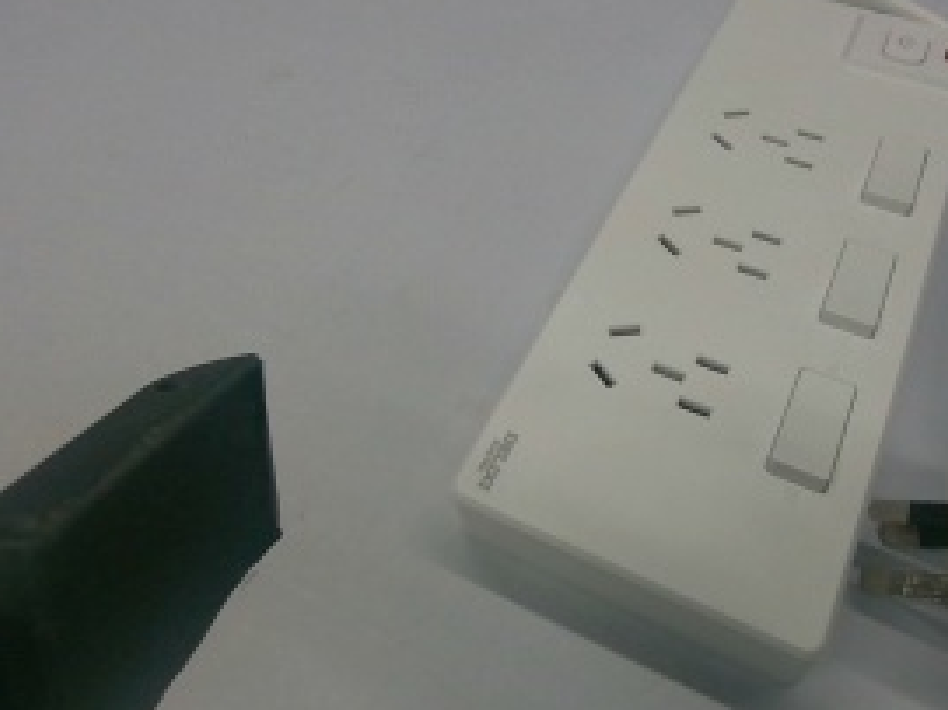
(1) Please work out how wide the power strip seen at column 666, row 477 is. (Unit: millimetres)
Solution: Close to 85 mm.
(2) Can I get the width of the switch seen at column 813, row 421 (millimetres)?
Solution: 14 mm wide.
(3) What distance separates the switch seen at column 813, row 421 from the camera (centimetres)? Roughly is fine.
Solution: 18 cm, roughly.
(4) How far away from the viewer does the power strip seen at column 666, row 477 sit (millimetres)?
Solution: Estimated at 171 mm.
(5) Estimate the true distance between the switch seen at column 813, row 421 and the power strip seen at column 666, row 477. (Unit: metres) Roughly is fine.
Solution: It comes to 0.04 m.
